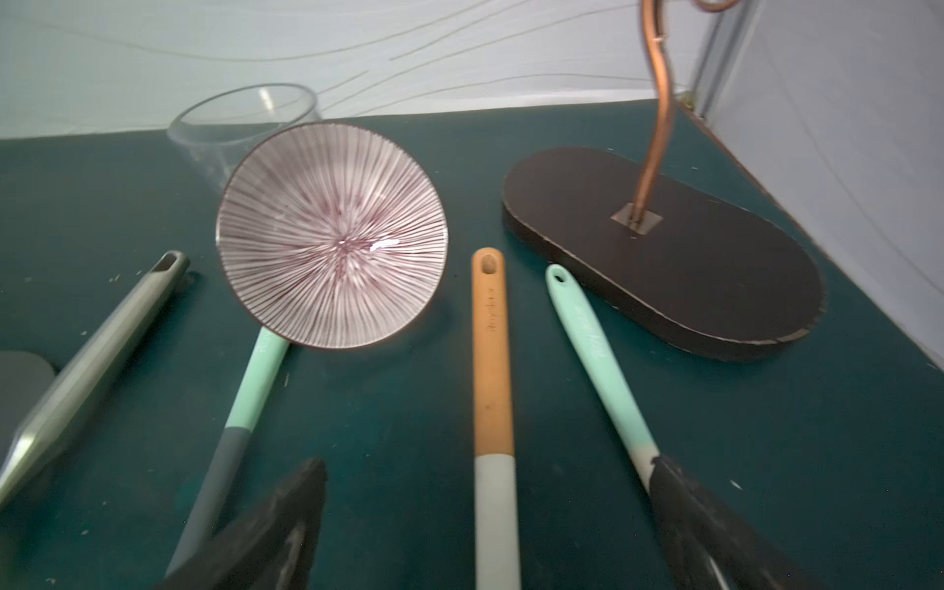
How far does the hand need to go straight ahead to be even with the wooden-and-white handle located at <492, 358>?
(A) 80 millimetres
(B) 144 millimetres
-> (A) 80 millimetres
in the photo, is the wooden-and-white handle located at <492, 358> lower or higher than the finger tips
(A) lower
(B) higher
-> (B) higher
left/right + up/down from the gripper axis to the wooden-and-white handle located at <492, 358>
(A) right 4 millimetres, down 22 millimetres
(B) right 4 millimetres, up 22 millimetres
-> (A) right 4 millimetres, down 22 millimetres
